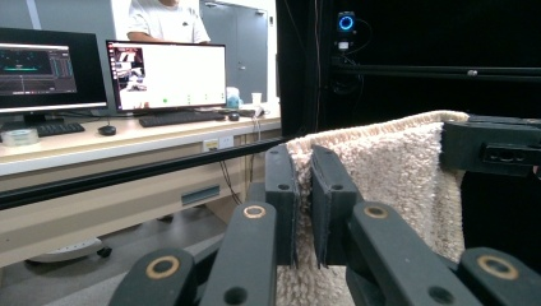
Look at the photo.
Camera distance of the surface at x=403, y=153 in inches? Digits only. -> 5.2
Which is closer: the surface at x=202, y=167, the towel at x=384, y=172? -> towel at x=384, y=172
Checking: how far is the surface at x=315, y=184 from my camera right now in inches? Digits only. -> 3.4
